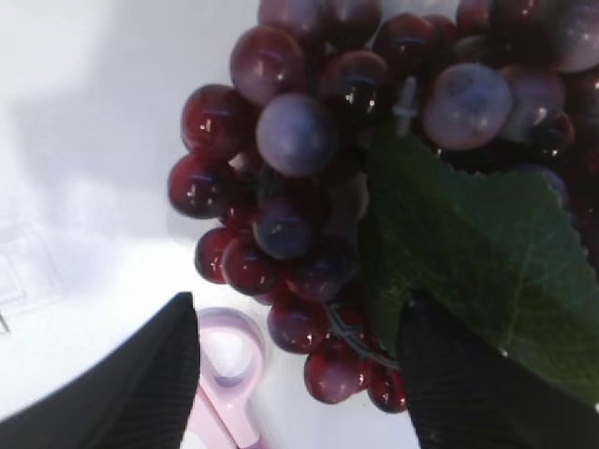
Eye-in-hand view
distance camera to the pink scissors @ (225, 374)	17.4 cm.
distance camera to the spot at pixel (291, 366)	17.7 cm.
distance camera to the green leaf @ (477, 272)	10.7 cm.
distance camera to the spot at pixel (529, 334)	10.1 cm.
